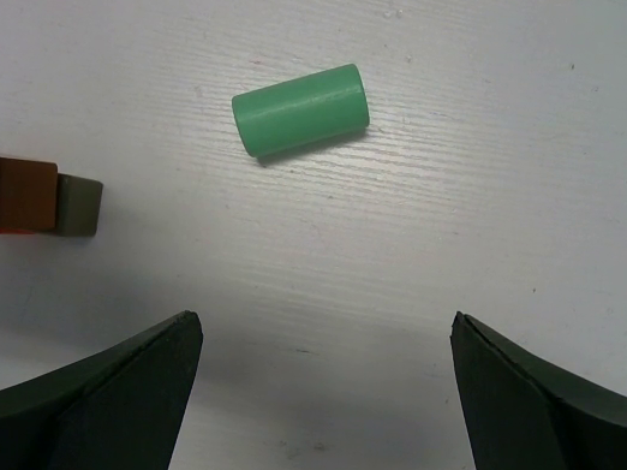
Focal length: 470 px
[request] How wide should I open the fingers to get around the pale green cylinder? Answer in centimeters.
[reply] Looks like 3.0cm.
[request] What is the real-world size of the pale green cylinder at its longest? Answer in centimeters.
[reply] Best guess, 6.0cm.
